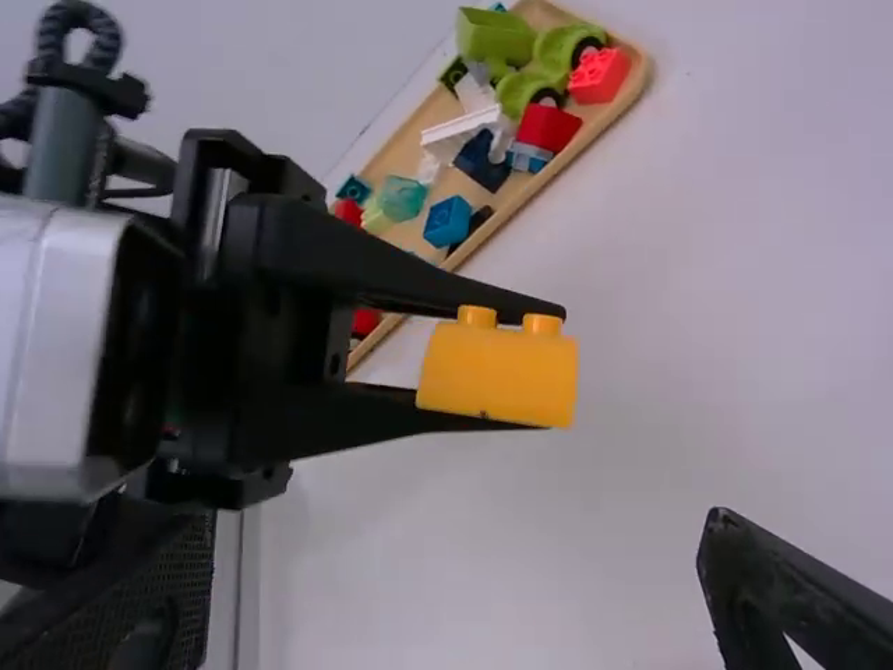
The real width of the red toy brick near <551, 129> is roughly 40 mm.
